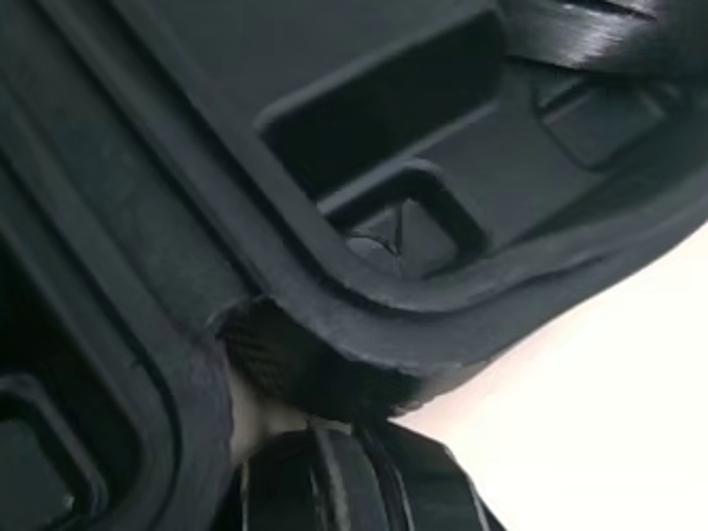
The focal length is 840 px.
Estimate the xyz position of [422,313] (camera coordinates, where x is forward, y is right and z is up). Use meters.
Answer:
(0.076, 0.006, -0.004)

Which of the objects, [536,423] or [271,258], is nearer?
[271,258]

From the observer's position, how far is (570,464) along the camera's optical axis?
3.97 inches

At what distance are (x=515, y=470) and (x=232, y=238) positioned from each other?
4.6 cm

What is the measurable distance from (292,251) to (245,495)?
23mm

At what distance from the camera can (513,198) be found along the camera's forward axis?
107 millimetres

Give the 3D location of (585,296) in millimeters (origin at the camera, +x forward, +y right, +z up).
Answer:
(84, 23, -3)

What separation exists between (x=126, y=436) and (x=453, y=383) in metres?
0.04

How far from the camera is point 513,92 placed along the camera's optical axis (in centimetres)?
11.4

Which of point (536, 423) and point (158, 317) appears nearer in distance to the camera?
point (158, 317)

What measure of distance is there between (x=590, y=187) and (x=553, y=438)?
0.103 feet

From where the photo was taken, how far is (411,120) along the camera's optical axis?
10.3cm

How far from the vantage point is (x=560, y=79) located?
11.7 centimetres

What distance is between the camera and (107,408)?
0.07 m

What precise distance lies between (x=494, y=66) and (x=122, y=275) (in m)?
0.06

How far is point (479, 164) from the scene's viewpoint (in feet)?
0.35

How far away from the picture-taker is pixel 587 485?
0.10m

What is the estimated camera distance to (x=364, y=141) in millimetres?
100

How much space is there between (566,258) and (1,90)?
0.185ft

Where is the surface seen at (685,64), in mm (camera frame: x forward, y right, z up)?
(116, 43, 26)
